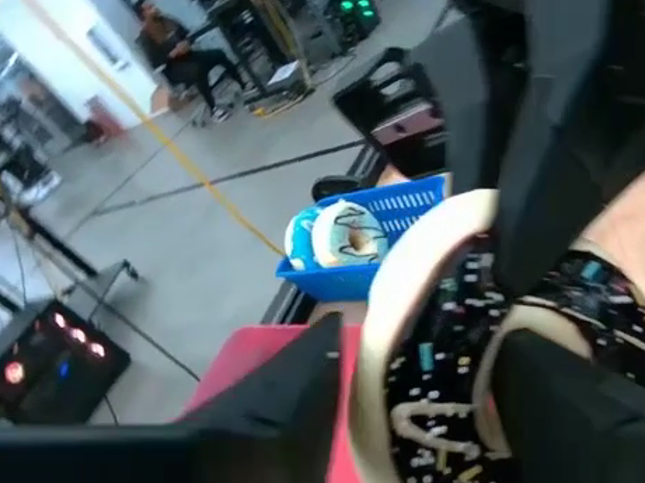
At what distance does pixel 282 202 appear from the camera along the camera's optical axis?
283.9cm

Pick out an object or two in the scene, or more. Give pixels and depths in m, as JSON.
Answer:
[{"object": "pink basket", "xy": [243, 357], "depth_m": 0.383}]

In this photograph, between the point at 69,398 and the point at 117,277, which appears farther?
the point at 117,277

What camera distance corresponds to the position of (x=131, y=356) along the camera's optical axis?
238.6 centimetres

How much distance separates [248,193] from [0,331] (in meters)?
1.583

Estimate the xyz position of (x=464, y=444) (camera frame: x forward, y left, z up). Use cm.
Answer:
(9.2, -3.0, -4.3)

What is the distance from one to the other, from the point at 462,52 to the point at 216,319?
218.3 cm

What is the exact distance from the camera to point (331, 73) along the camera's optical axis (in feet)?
13.821

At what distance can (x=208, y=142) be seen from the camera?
15.735ft

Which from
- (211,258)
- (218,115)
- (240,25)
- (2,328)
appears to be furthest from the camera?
(218,115)

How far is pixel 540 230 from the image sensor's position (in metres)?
0.096

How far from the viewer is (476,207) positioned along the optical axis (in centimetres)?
10.0

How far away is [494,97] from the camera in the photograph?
0.403 ft

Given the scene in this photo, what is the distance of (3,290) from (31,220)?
1.457 feet

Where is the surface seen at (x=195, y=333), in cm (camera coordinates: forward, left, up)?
(221.7, 59.5, -44.0)

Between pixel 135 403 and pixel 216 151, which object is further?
pixel 216 151

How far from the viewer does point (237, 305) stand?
220.3 cm

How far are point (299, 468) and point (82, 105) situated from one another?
18.396 ft
